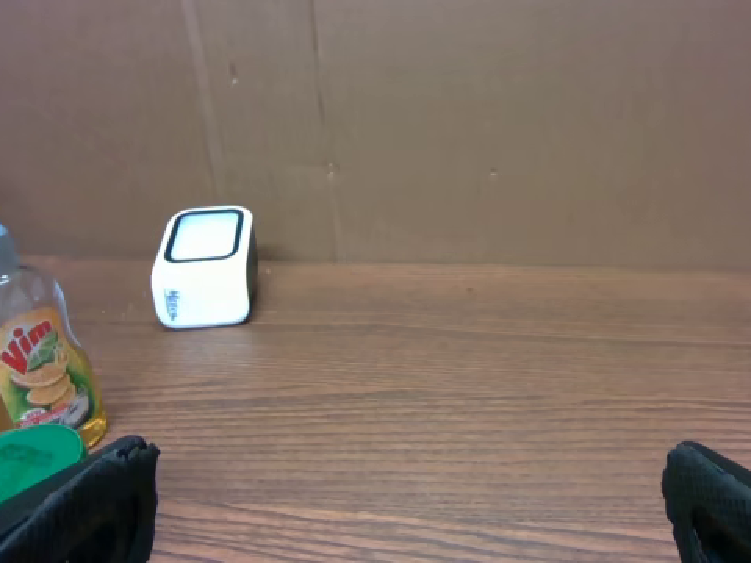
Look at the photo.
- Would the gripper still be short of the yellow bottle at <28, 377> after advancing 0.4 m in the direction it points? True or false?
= false
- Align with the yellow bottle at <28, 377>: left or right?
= left
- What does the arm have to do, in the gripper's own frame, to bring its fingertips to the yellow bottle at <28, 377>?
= left by 0.244 m, down by 0.113 m, forward by 0.183 m
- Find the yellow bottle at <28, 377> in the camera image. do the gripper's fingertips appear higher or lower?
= lower
